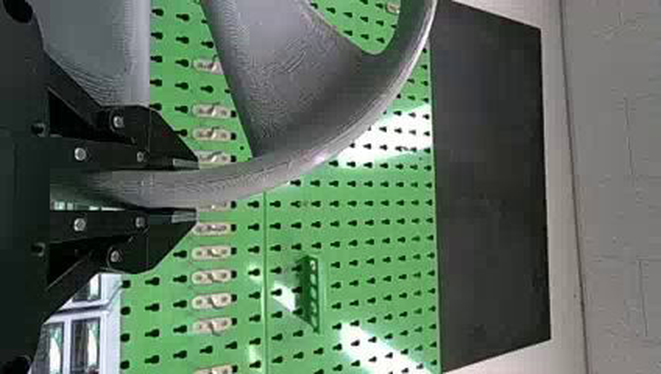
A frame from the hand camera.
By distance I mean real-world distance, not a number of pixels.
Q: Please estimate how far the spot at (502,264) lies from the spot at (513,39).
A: 82cm
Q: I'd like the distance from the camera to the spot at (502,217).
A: 117cm
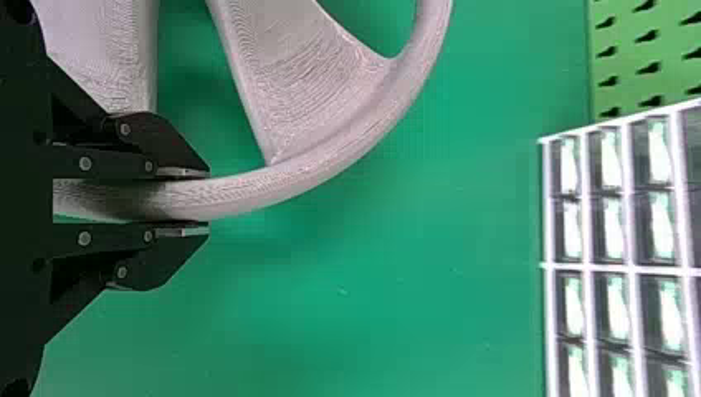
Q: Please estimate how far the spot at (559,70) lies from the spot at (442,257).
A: 36cm
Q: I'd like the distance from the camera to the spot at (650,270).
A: 34cm
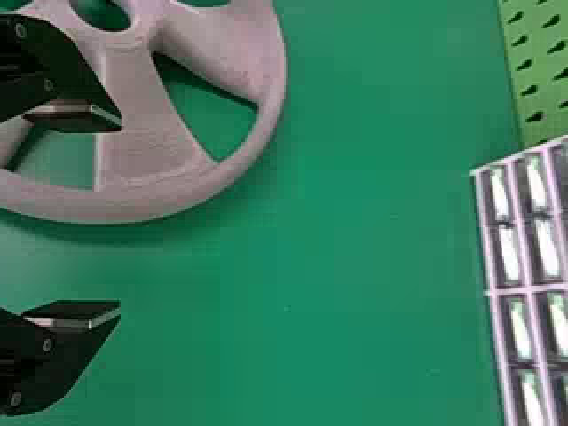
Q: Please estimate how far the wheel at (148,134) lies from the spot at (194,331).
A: 14cm
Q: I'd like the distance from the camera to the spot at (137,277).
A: 27cm
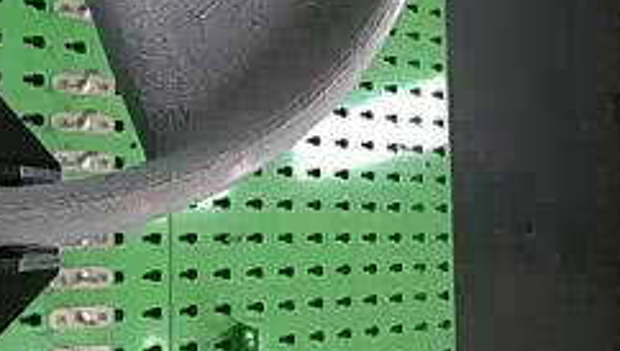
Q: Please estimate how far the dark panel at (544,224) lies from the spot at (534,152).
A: 15cm
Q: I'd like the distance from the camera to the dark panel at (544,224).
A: 116cm
